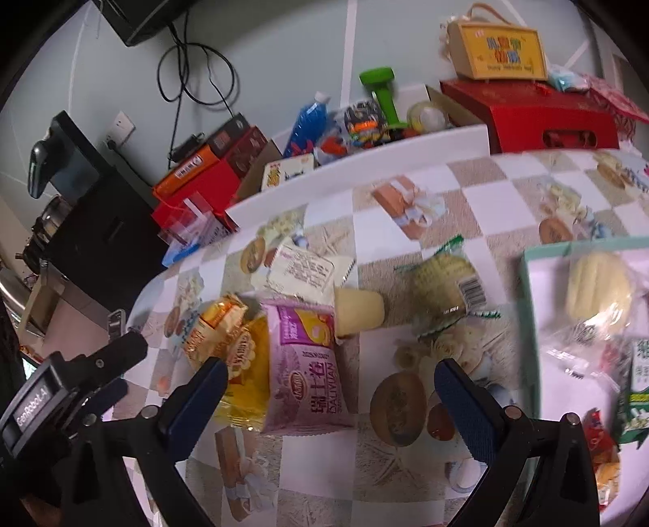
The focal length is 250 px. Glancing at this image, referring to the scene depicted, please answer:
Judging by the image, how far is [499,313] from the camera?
0.489 ft

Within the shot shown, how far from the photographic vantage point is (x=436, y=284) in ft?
0.55

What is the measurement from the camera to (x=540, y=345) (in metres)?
0.12

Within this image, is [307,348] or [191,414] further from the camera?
[307,348]

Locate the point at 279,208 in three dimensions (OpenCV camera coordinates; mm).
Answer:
(-73, -115, 353)

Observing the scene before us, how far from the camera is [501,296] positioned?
0.16m

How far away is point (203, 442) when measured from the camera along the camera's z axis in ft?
0.63

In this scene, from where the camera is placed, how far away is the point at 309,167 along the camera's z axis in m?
0.41

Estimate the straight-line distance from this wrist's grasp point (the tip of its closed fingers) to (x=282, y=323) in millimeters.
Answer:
54

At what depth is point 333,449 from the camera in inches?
5.91

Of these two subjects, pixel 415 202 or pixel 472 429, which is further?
pixel 415 202

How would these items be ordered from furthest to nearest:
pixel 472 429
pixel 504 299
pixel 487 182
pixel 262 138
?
pixel 262 138 > pixel 487 182 > pixel 504 299 > pixel 472 429

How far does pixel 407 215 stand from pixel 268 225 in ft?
0.60

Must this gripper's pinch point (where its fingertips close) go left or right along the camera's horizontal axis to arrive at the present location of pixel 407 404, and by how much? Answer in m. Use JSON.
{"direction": "right", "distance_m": 0.052}

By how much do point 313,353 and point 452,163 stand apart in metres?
0.27

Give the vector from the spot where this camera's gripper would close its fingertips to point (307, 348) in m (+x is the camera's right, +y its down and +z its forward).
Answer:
(-0.015, 0.005, 0.033)

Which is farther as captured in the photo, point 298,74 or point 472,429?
point 298,74

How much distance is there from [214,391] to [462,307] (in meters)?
0.15

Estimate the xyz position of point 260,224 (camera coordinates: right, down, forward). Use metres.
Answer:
(-0.097, -0.087, 0.337)

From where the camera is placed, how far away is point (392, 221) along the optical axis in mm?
240

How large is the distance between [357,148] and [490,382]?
1.380 feet

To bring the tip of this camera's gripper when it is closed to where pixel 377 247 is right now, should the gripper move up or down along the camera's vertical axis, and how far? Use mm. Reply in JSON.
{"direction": "up", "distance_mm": 73}

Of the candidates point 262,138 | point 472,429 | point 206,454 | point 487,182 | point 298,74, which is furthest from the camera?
point 262,138

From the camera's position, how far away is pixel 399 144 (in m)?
0.27

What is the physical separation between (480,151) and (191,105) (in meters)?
0.67

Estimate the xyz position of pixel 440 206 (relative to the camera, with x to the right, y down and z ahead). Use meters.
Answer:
(0.112, -0.079, 0.224)

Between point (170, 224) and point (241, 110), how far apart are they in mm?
335
